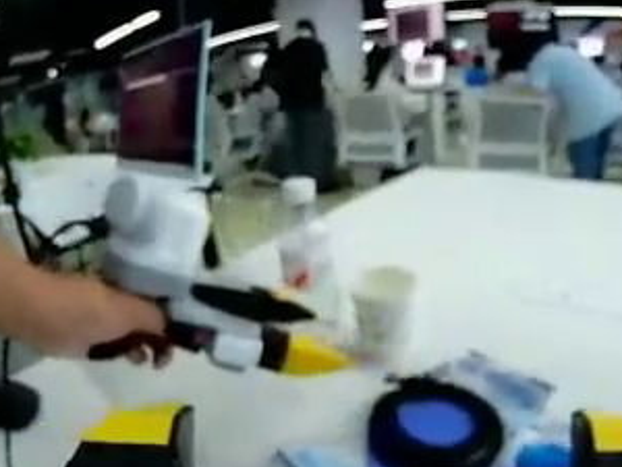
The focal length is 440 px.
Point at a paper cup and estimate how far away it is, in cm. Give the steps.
Pixel: (388, 337)
Endpoints: (374, 362), (387, 265)
Apparent size = √((387 − 374)² + (362 − 265)²) = 98 px
Real size ≈ 10.3 cm
Distance = focal length × real size ÷ apparent size = 440 × 10.3 ÷ 98 = 46.2 cm
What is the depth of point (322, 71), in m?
3.449
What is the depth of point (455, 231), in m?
0.771
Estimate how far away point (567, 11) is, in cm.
490.3
